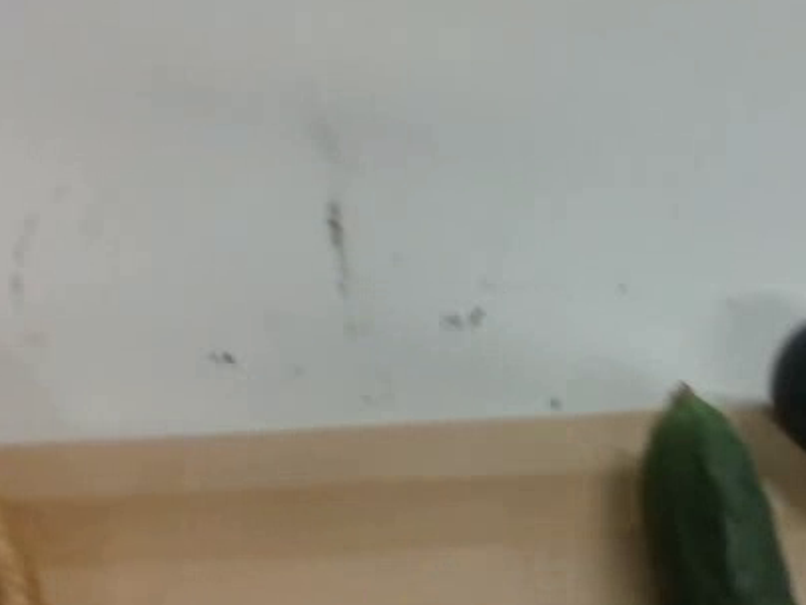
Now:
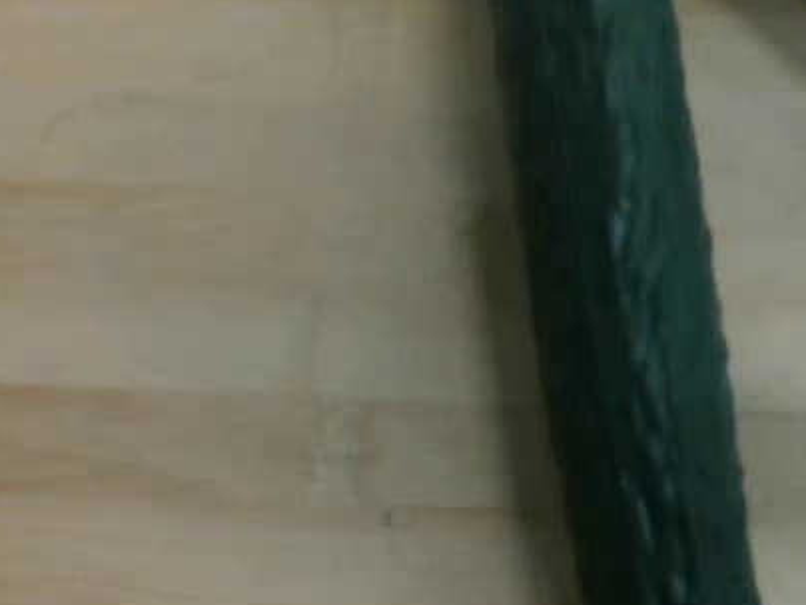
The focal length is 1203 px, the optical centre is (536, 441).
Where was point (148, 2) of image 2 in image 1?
[401, 557]
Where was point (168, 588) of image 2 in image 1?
out of view
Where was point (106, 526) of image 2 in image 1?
out of view
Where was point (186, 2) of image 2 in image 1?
[428, 554]
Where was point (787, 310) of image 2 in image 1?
out of view
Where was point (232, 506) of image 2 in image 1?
out of view
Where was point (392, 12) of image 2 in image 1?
[576, 549]
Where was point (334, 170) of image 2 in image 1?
out of view
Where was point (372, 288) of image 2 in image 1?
out of view
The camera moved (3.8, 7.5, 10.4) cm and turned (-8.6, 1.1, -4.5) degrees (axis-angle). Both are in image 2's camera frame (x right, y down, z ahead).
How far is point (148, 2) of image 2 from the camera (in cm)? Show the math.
Match in image 1: (401, 557)
Lens distortion: small
With the camera's turn undone = (401, 557) rotated by (8.6, -1.1, 4.5) degrees = (376, 364)
Parallax in y = 364 − 2 = 362 px
Pixels from centre = 364 − 441 = -77 px
Depth = (focal length × move down − pixels from centre × move ahead) / parallax = (1203 × 7.5 − (-77) × 10.4) / 362 = (9022.5 − (-800.8)) / 362 = 9823.3 / 362 = 27.1 cm
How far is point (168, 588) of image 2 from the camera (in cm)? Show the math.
Match in image 1: out of view, so can't triangulate
Estimated depth ≈ 25.2 cm
